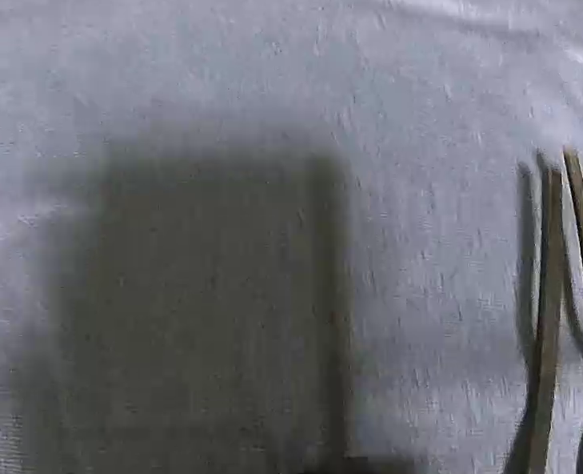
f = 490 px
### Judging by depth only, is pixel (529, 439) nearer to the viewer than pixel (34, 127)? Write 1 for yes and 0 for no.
1

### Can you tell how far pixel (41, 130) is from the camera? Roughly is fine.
16 centimetres

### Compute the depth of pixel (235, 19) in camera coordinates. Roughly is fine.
19 centimetres

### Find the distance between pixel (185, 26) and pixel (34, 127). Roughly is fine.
7 centimetres

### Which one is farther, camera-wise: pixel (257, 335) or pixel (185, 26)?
pixel (185, 26)

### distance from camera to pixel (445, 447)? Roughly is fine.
13 centimetres

